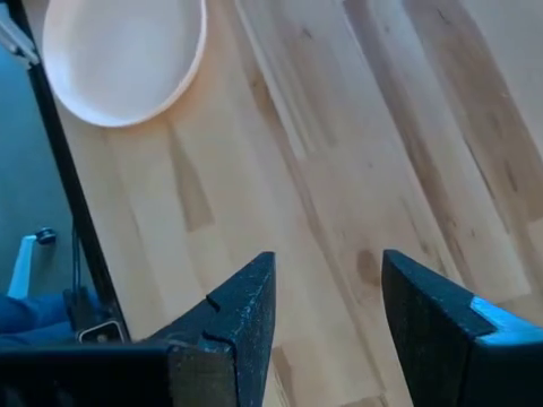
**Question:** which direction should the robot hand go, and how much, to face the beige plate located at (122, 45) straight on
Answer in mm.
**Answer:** left 191 / up 77

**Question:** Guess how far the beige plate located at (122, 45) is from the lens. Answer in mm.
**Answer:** 376

